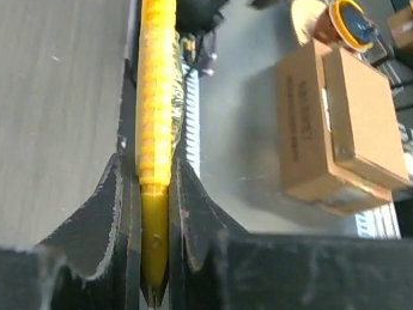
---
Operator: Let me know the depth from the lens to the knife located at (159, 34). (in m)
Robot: 0.129
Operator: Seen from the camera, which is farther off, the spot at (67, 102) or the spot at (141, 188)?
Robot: spot at (67, 102)
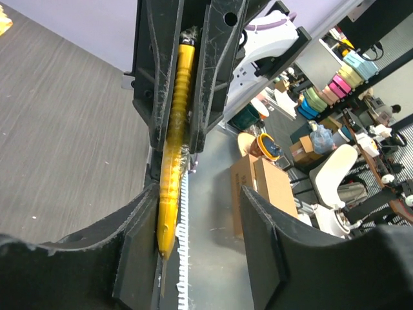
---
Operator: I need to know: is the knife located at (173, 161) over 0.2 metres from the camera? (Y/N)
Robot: N.
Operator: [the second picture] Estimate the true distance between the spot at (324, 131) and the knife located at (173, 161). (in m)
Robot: 3.870
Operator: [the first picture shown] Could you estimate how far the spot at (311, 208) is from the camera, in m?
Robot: 0.786
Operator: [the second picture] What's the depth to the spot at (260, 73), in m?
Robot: 0.517
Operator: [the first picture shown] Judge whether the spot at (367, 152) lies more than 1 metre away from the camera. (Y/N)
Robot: N.
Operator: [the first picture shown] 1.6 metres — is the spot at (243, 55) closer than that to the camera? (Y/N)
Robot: Y.
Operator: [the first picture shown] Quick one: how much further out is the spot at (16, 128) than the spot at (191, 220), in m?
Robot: 0.414
